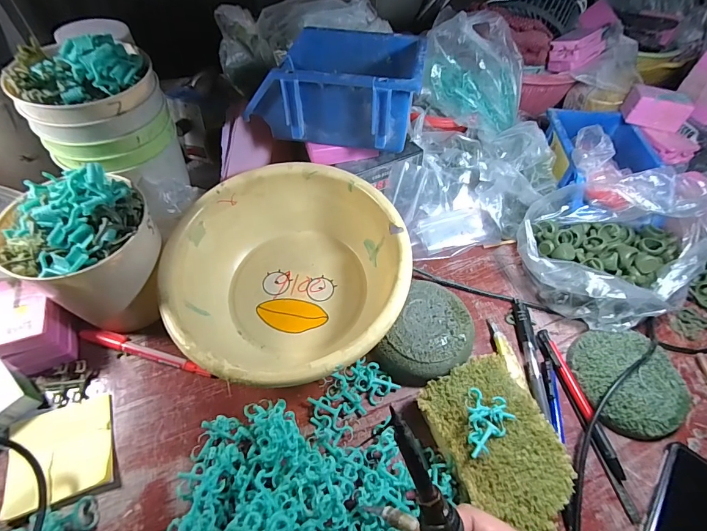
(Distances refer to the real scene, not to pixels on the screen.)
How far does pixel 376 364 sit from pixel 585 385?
0.204m

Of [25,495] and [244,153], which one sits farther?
[244,153]

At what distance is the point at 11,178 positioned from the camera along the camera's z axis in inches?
17.87

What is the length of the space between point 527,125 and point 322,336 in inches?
15.43

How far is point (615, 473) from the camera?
0.323m

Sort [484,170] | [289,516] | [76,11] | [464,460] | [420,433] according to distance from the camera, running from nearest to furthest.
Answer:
1. [289,516]
2. [464,460]
3. [420,433]
4. [484,170]
5. [76,11]

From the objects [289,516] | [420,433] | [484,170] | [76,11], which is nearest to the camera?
[289,516]

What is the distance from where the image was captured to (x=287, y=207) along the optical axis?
433mm

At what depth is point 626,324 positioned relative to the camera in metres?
0.386

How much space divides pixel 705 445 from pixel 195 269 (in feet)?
1.698

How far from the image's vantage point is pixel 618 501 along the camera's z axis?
12.35 inches

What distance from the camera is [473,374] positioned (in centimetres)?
33.9

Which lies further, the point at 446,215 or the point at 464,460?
the point at 446,215

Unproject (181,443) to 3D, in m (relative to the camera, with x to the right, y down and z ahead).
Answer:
(-0.150, 0.155, 0.332)

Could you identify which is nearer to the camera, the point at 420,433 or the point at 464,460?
the point at 464,460

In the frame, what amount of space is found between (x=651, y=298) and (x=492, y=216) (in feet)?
0.606

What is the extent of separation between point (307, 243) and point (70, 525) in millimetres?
313

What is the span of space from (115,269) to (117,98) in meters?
0.143

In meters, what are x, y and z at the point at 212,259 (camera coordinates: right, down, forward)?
(-0.150, -0.007, 0.402)

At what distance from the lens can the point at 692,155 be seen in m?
0.482

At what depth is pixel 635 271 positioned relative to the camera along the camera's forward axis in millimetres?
404

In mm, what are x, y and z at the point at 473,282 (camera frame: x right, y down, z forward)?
(143, 20, 443)

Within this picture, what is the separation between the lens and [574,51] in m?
0.534
